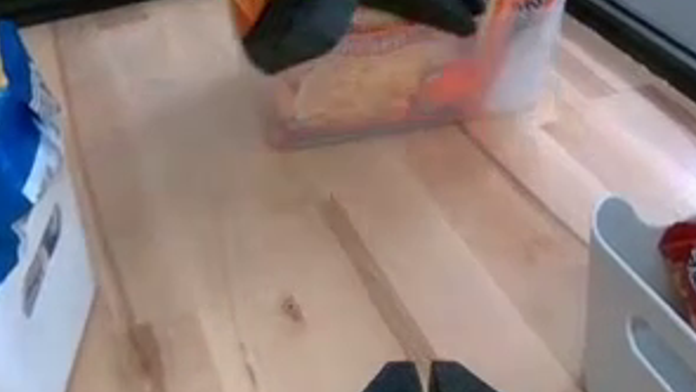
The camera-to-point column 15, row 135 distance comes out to 10 inches.
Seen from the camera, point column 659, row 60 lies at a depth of 19 inches.
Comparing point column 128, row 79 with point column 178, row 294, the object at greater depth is point column 128, row 79.
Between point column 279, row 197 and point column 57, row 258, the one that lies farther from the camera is point column 279, row 197.
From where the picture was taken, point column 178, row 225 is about 16 inches away.
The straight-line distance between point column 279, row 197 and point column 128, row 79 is 7 inches.
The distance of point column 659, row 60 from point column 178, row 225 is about 12 inches.
